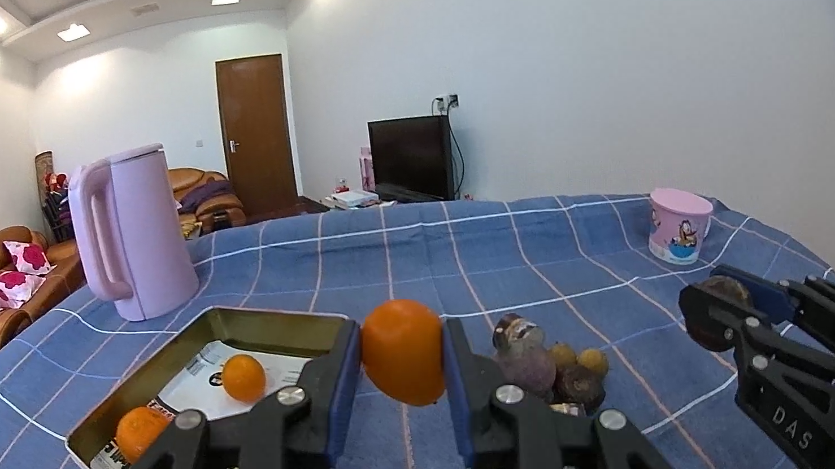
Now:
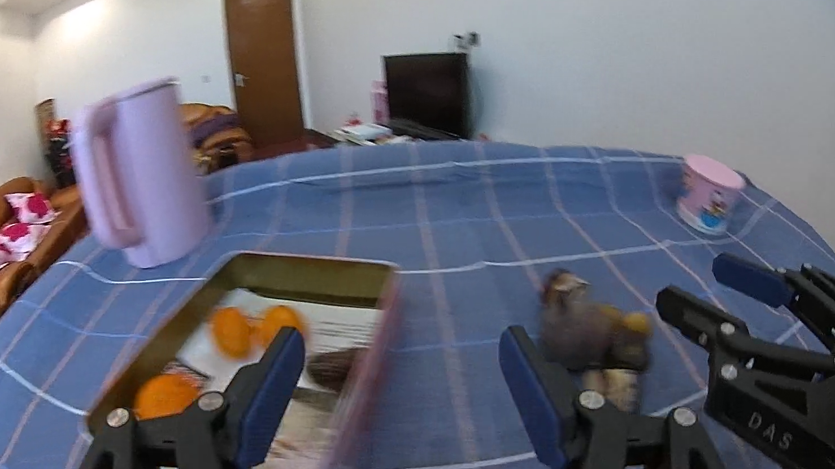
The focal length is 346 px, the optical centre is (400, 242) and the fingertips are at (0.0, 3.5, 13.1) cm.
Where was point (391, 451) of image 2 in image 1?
out of view
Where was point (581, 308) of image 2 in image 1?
[521, 348]
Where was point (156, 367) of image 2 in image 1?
[138, 403]
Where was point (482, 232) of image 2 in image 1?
[444, 287]
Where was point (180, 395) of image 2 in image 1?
[156, 424]
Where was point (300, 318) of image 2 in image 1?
[262, 366]
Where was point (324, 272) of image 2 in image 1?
[291, 326]
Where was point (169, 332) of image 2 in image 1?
[153, 376]
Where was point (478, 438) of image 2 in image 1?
out of view
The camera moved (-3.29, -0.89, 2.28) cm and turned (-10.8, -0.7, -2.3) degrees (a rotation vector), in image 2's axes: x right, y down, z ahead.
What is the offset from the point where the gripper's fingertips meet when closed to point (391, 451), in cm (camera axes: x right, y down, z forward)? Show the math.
Same point in image 1: out of view, so can't triangulate
Estimated depth ≈ 16.4 cm
Right of the camera ≈ -0.5 cm
Down from the camera ≈ 11.4 cm
From the fingertips = (right, down, depth) − fingertips = (-0.5, 11.4, 16.4) − (0.0, 3.5, 13.1) = (-0.5, 7.9, 3.3) cm
Between the fingers? no
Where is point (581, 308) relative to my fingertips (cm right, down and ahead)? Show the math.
Same point in image 1: (521, 348)
Lens distortion: too large to triangulate
Estimated depth ≈ 19.1 cm
Right of the camera ≈ 11.2 cm
Down from the camera ≈ 4.1 cm
From the fingertips = (right, down, depth) − fingertips = (11.2, 4.1, 19.1) − (0.0, 3.5, 13.1) = (11.2, 0.6, 6.0) cm
Between the fingers? no
